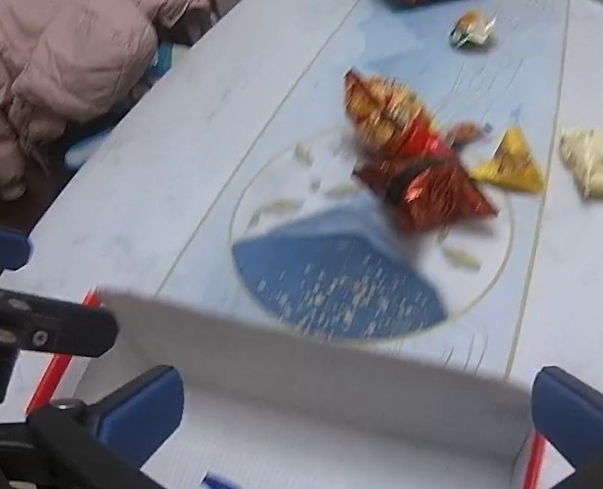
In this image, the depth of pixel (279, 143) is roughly 56 centimeters.
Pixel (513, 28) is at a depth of 64 centimeters.
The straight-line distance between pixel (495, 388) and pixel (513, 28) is 54 centimeters.
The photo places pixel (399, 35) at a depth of 66 centimeters.
